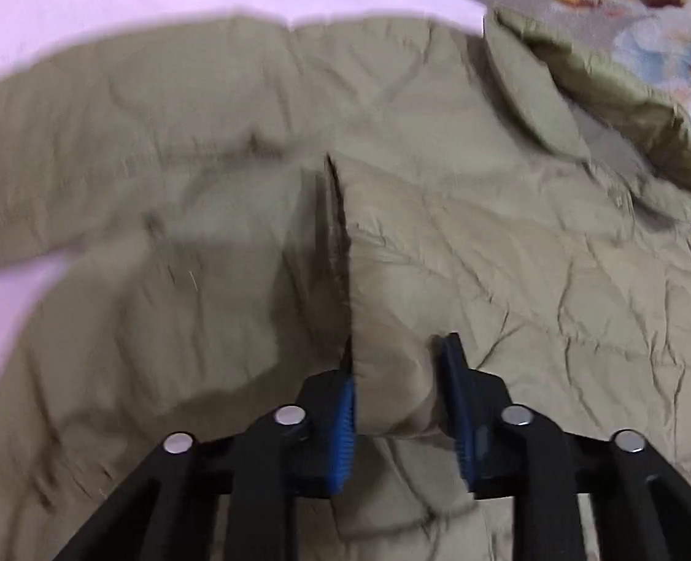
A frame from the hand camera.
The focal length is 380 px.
Which object, the surface at (x=624, y=97) or the surface at (x=490, y=560), has more distance to the camera?
My answer is the surface at (x=624, y=97).
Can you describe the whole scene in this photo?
A black two-fingered gripper with blue inner pads is pinching a fold of an olive-tan quilted garment. The garment is spread out over a pale pinkish-lilac surface, with a bit of multicoloured patterned material visible in the top right corner.
Where along the depth axis is the surface at (x=401, y=122), counting from the camera, in millimeters?
The depth is 192 millimeters.
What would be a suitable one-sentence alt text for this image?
A black robotic gripper grasps a fold of an olive-tan quilted jacket laid out flat.
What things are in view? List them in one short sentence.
In view are an olive-tan quilted garment, a black gripper with blue pads, a pale pinkish surface and a patch of patterned material.
How far does the camera sit from the olive-tan quilted jacket at (x=494, y=246), in millimeters?
It's roughly 164 millimeters from the lens.
